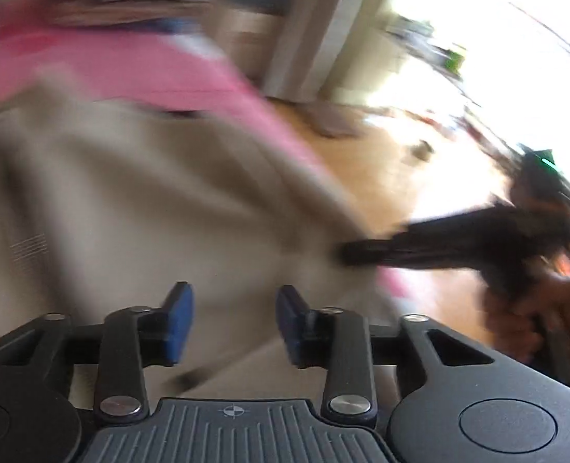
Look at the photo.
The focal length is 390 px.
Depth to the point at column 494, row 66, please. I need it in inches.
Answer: ~94.2 inches
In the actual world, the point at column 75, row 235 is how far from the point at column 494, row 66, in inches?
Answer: ~118.2 inches
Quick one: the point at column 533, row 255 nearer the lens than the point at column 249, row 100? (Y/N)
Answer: Y
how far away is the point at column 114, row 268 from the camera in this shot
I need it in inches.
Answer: ~9.2 inches
